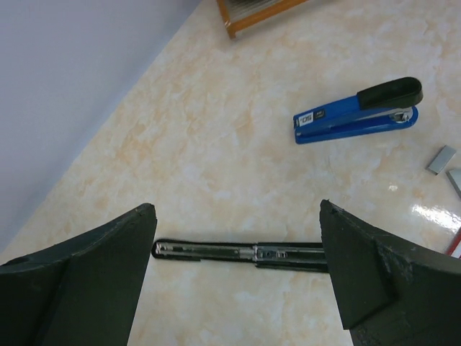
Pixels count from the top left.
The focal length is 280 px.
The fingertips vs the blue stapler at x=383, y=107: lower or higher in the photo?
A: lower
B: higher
A
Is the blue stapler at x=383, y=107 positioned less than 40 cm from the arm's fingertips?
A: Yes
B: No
A
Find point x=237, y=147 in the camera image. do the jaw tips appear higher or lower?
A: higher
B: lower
B
